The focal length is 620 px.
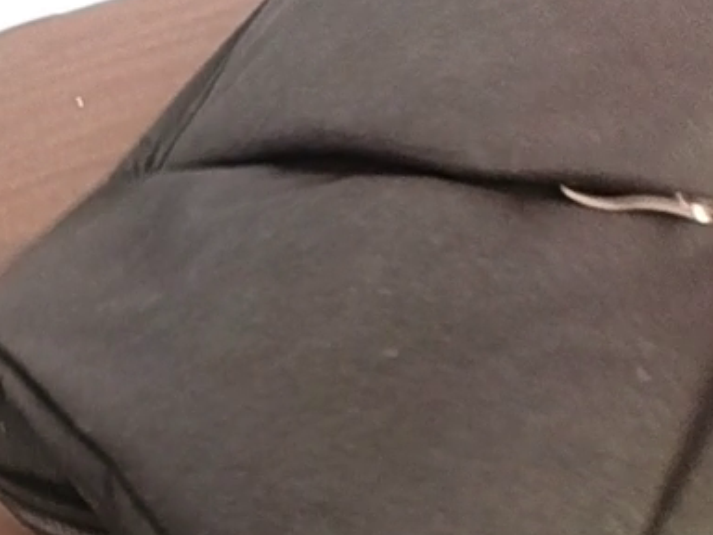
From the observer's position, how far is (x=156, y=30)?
1.402 feet

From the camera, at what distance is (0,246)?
287 mm

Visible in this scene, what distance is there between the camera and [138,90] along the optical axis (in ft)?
1.241

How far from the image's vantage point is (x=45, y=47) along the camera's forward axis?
15.95 inches

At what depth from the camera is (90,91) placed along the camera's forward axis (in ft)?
1.227

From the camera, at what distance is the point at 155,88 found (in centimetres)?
38.2
